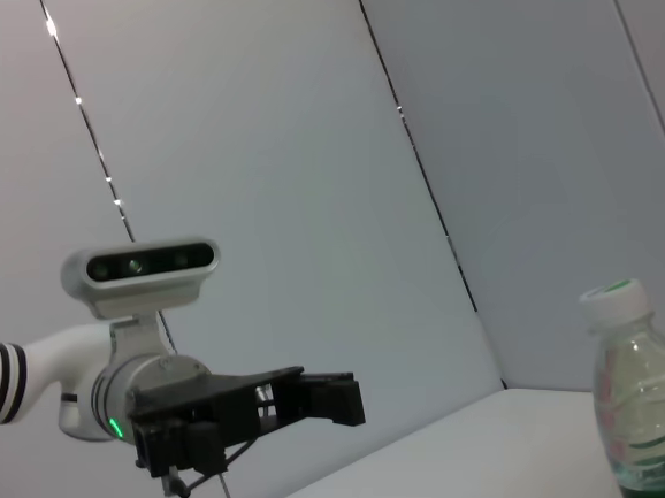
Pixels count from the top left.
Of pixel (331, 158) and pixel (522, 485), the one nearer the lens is pixel (522, 485).
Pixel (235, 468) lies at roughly 33.7 inches from the camera.
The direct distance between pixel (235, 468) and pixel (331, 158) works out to 16.4 inches.
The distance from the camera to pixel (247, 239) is 35.0 inches.
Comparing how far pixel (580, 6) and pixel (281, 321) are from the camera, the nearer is pixel (580, 6).
